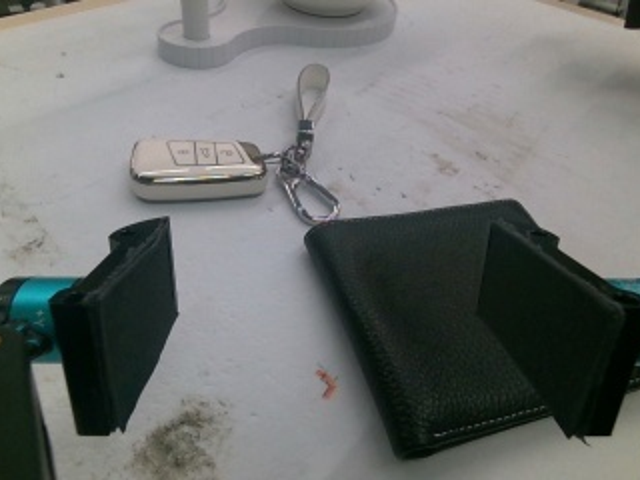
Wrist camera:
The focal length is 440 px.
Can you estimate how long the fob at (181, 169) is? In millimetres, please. Somewhere around 65 mm.
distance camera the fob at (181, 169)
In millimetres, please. Maybe 212 mm.
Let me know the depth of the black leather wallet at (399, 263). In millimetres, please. The black leather wallet at (399, 263) sits about 185 mm away.
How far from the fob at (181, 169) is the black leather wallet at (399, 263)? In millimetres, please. I get 112 mm.
